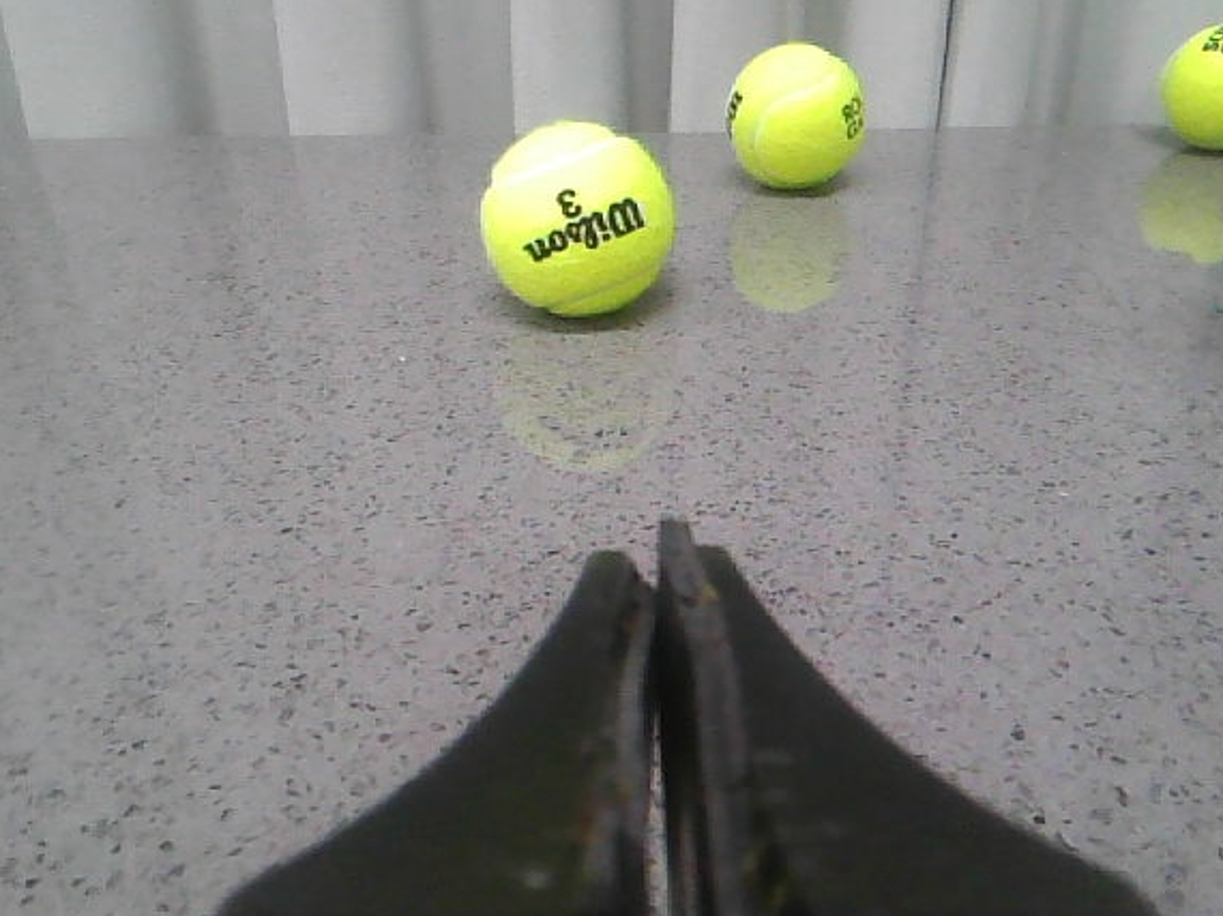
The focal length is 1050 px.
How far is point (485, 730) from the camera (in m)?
0.081
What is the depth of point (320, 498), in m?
0.288
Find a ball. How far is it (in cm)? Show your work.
Position in the image: (576, 211)
Endpoints: (547, 311), (607, 129)
Size in pixels = sqrt((607 - 547)**2 + (311 - 129)**2) = 192 px
Real size ~ 6.8 cm
Distance = focal length * real size / size in pixels = 1050 * 6.8 / 192 = 37.2 cm
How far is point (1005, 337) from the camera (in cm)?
36.8
